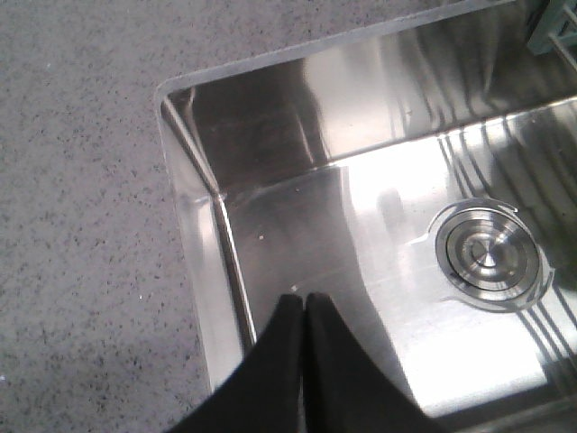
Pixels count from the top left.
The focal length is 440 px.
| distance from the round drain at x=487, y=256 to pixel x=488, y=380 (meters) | 0.129 |
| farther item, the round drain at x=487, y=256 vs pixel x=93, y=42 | round drain at x=487, y=256 |
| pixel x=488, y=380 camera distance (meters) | 0.445 |
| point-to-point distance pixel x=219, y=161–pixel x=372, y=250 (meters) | 0.200 |
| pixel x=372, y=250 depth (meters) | 0.506 |
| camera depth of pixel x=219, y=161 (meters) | 0.489 |
